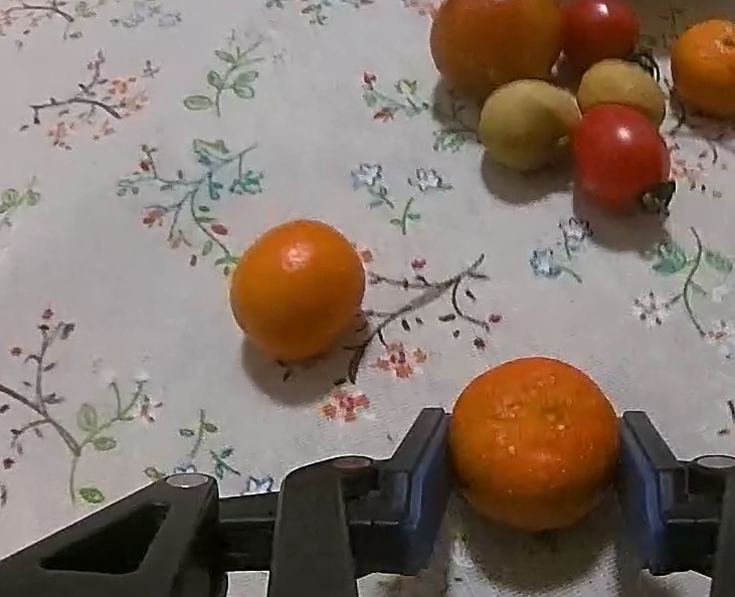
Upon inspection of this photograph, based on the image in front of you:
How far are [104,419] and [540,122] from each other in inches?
5.81

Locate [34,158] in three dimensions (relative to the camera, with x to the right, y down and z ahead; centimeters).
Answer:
(-12.5, -4.8, 25.5)

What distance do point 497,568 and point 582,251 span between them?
0.302ft

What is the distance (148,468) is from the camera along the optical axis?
0.18 metres

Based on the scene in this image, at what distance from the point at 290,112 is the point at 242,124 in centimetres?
1.7

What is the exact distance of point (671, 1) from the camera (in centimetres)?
25.6

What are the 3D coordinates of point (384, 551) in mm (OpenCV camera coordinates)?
(1, 38, 109)

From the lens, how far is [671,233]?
0.666ft

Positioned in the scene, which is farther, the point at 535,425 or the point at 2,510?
the point at 2,510

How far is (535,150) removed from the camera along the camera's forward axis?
21.0 centimetres

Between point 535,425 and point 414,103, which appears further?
point 414,103

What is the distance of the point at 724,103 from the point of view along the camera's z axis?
21.4 centimetres

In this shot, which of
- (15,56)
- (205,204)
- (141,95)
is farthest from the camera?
(15,56)

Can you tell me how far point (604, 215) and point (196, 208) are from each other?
0.12m

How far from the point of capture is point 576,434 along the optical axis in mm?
144

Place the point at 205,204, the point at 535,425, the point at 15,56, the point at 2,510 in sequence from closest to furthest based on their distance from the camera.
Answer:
1. the point at 535,425
2. the point at 2,510
3. the point at 205,204
4. the point at 15,56

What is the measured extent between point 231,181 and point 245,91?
0.04 metres

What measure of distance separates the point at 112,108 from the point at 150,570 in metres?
0.22

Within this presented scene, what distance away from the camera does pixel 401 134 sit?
0.24 meters

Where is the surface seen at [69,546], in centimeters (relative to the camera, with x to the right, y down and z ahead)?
(-4.0, 3.1, 8.8)

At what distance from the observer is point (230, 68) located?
10.44 inches

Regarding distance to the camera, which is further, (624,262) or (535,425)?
(624,262)

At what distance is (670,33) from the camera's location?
0.25 m
